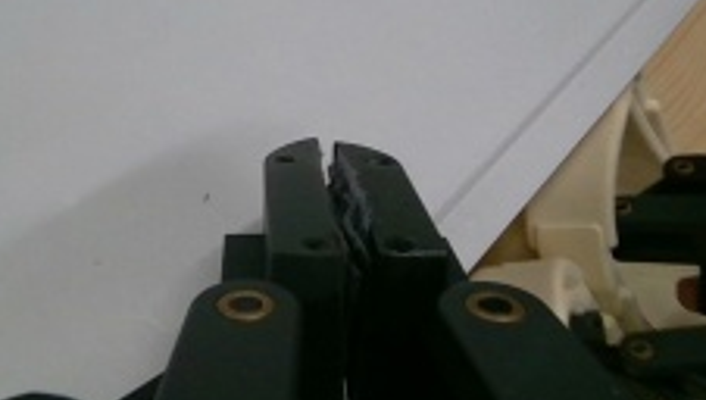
(1) Camera distance of the point at 60,85, in millimetres? Digits only.
Solution: 108
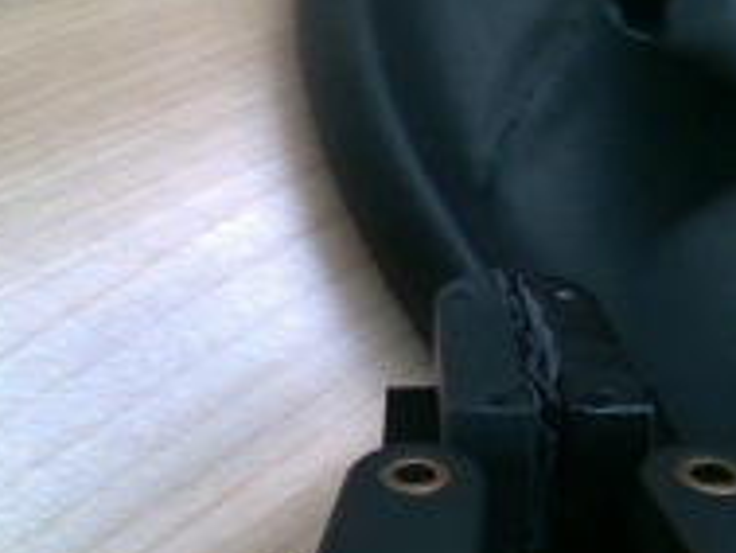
(2) Camera distance of the point at 33,204, in millimetres? Digits only.
Solution: 135
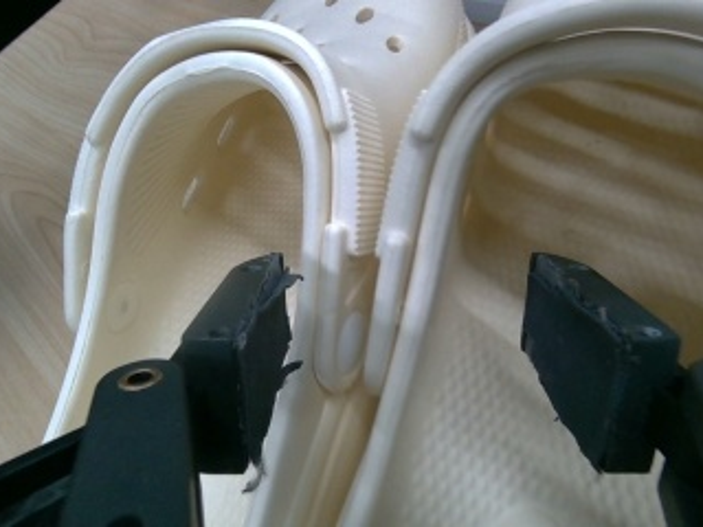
(3) Camera distance of the point at 625,308, in millimetres? Digits only.
Solution: 74
